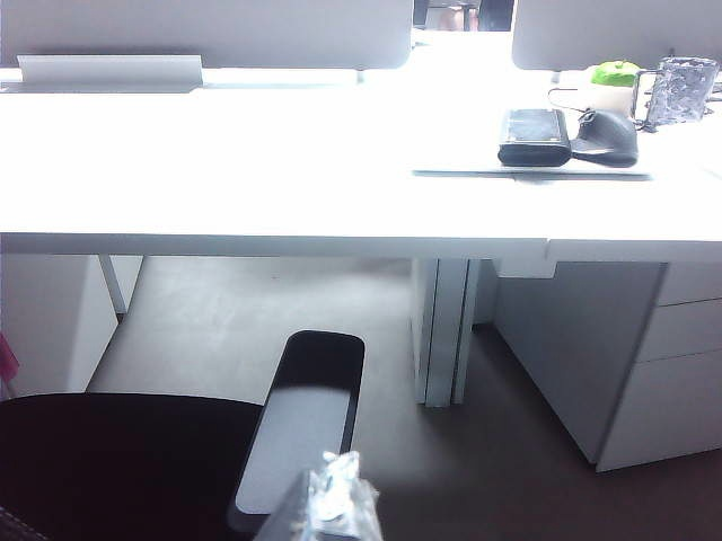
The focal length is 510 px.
Check which of the black wallet @ x=535, y=136 and the surface at x=390, y=365 is farther from the camera. The farther one is the surface at x=390, y=365.
Check which of the surface at x=246, y=379 and the computer mouse @ x=607, y=139 is farther from the camera. The farther one is the surface at x=246, y=379.
Check which of the surface at x=238, y=55 and the surface at x=544, y=320 is farther from the camera. The farther one is the surface at x=544, y=320.
Check which of the surface at x=142, y=303 and the surface at x=260, y=173 is farther from the camera. The farther one is the surface at x=142, y=303.
Estimate the camera's range to the surface at x=292, y=26. Measure in meters. Somewhere near 1.030 metres.
